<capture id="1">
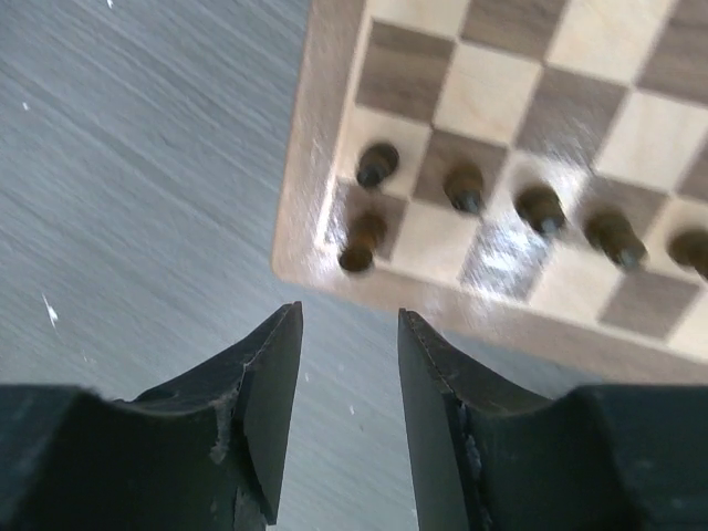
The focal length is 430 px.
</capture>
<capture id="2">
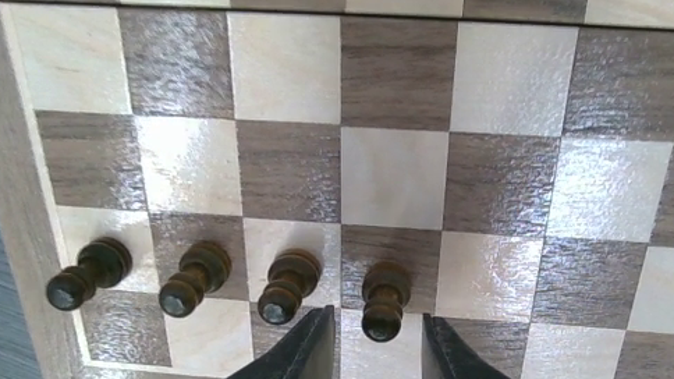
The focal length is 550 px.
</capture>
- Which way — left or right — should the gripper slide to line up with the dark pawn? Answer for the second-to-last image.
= right
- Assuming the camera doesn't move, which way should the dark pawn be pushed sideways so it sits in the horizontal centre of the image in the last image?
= right
